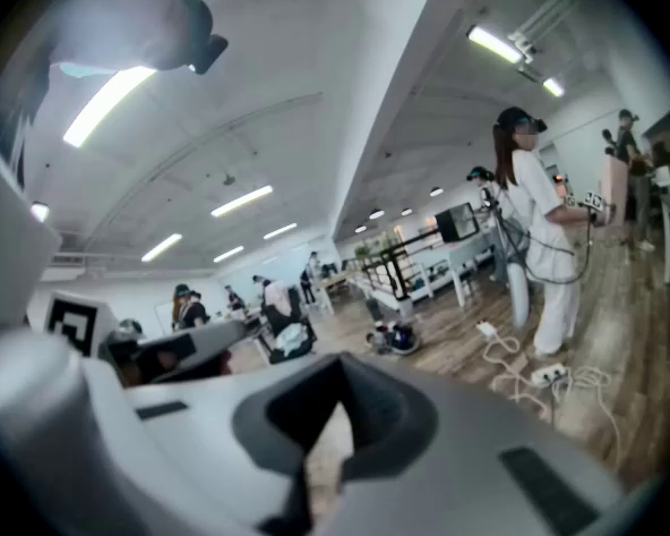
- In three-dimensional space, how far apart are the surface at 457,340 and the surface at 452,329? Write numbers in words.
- twenty-two centimetres
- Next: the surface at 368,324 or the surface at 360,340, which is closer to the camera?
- the surface at 360,340
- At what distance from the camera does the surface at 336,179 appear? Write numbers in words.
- three hundred eleven centimetres
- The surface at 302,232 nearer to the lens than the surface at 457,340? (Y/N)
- N
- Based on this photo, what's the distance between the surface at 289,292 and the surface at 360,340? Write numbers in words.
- one hundred sixteen centimetres
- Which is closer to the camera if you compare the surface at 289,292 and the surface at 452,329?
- the surface at 452,329
